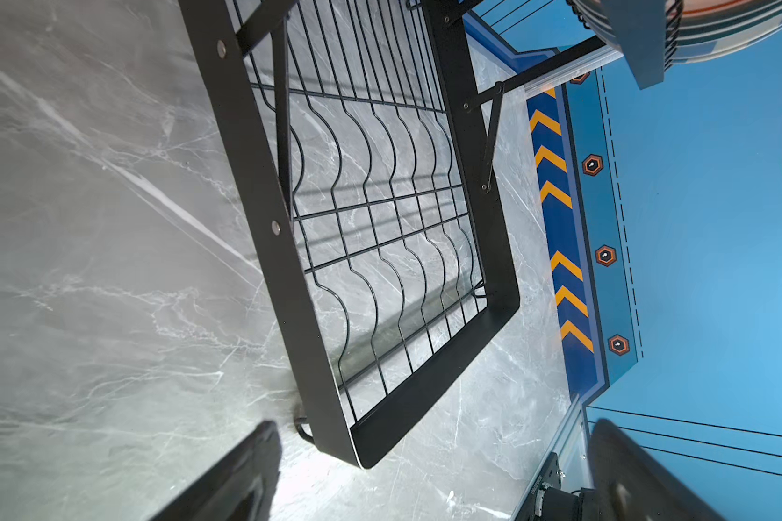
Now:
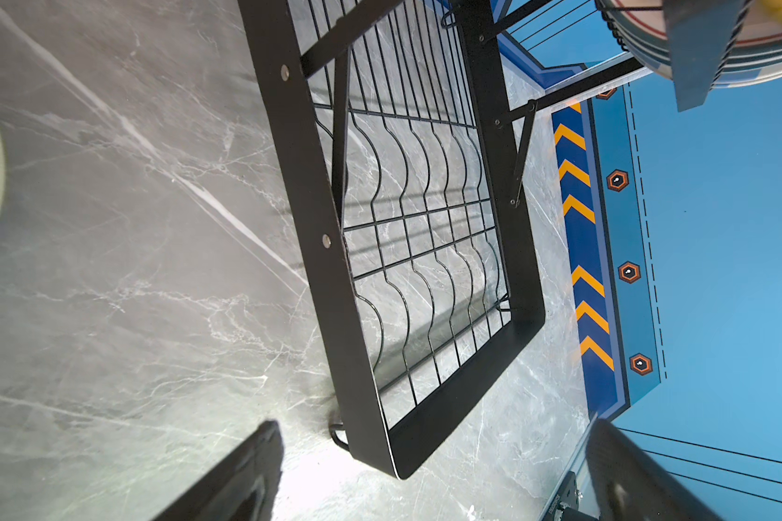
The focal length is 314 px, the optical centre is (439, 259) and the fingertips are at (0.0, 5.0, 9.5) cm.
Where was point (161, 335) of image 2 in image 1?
[97, 333]
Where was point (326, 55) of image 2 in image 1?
[260, 29]
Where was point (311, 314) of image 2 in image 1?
[269, 306]
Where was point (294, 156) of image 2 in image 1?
[236, 139]
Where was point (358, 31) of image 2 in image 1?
[290, 1]
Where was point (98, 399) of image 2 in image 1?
[25, 403]
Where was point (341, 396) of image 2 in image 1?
[302, 389]
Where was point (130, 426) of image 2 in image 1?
[64, 430]
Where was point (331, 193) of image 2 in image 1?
[275, 176]
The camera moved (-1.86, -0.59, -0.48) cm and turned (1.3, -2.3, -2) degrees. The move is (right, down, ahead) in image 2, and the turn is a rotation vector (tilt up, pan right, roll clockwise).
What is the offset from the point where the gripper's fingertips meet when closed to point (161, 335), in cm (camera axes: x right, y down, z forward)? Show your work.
Match in image 1: (97, 333)
Lens distortion: small
Without the rotation = (97, 333) rotated by (-1.3, 2.3, 2) degrees = (119, 326)
Parallax in x = 119 - 161 = -42 px
Pixels from centre = 119 - 439 = -320 px
Depth = (focal length · move right - pixels from centre · move ahead) / parallax = (314 · (-1.86) - (-320) · (-0.48)) / (-42) = (-584.04 - 153.6) / (-42) = -737.64 / (-42) = 17.6 cm
Right of the camera ≈ -15.5 cm
Down from the camera ≈ 4.0 cm
From the fingertips = (right, down, depth) - fingertips = (-15.5, 4.0, 17.6) - (0.0, 5.0, 9.5) = (-15.5, -1.0, 8.1) cm
Between the fingers? no
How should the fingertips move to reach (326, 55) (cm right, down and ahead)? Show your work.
Match in image 1: (260, 29)
Lens distortion: small
Without the rotation = (260, 29) rotated by (-1.3, 2.3, 2) degrees = (287, 39)
Parallax in x = 287 - 326 = -39 px
Pixels from centre = 287 - 439 = -152 px
Depth = (focal length · move right - pixels from centre · move ahead) / parallax = (314 · (-1.86) - (-152) · (-0.48)) / (-39) = (-584.04 - 72.96) / (-39) = -657 / (-39) = 16.8 cm
Right of the camera ≈ -6.0 cm
Down from the camera ≈ -10.2 cm
From the fingertips = (right, down, depth) - fingertips = (-6.0, -10.2, 16.8) - (0.0, 5.0, 9.5) = (-6.0, -15.2, 7.3) cm
Between the fingers? no
